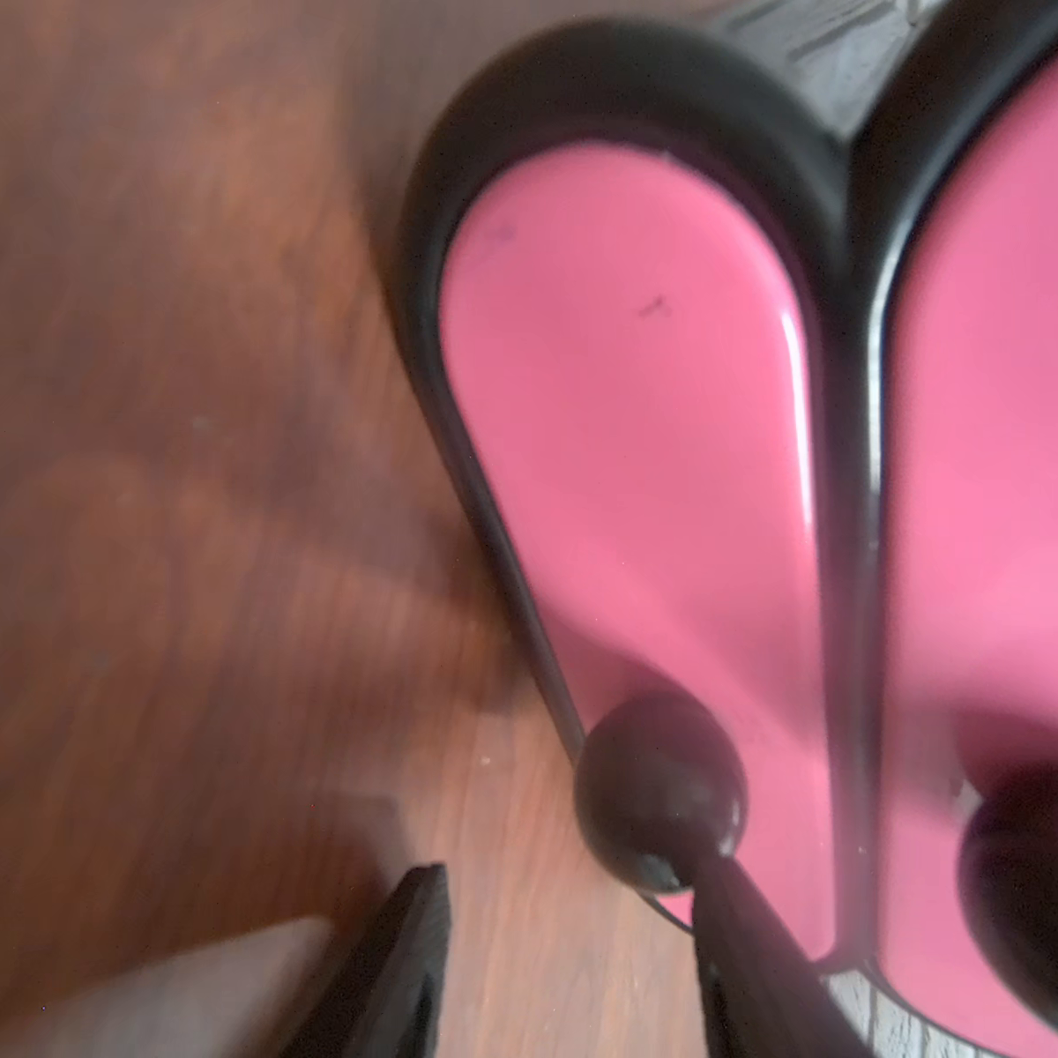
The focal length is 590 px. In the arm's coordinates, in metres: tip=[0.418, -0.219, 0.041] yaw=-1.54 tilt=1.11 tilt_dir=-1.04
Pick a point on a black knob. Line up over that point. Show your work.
Black knob: pixel (661, 780)
Spot straight below the gripper: (577, 875)
Error right in the image ≈ -0.001 m
Error up in the image ≈ 0.018 m
Image right, in the arm's axes = (cos(yaw), sin(yaw)) = (cos(-1.54), sin(-1.54)) = (0.031, -1.000)
Image up, in the arm's axes = (-sin(yaw), cos(yaw)) = (1.000, 0.031)
Move = error right × image right + error up × image up = -0.001 × (0.031, -1.000) + 0.018 × (1.000, 0.031) = (0.018, 0.002) m
Goal = tip + move = (0.418, -0.219) + (0.018, 0.002) = (0.436, -0.217) m
Length of the move = √(0.018² + 0.002²) = 0.018 m
Already lined up (within 0.02 m)? 0.018 < 0.02, so yes
